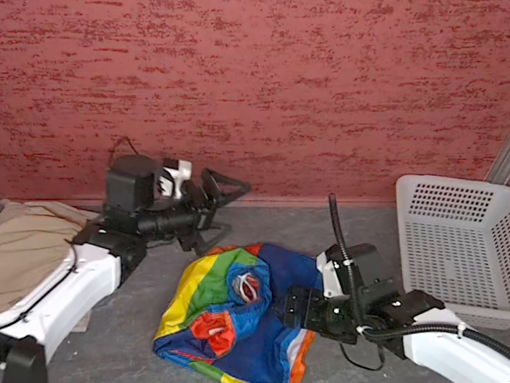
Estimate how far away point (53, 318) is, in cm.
54.0
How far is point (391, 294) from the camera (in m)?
0.704
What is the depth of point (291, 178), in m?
1.229
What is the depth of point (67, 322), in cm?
58.2
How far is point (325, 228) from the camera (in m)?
1.217
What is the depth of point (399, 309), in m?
0.647
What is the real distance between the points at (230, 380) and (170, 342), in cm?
12.9
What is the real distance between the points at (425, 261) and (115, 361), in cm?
69.5
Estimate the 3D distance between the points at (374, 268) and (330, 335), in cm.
16.2
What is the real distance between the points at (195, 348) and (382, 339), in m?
0.401
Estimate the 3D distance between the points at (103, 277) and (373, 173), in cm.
80.9
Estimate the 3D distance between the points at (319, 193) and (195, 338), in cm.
51.9
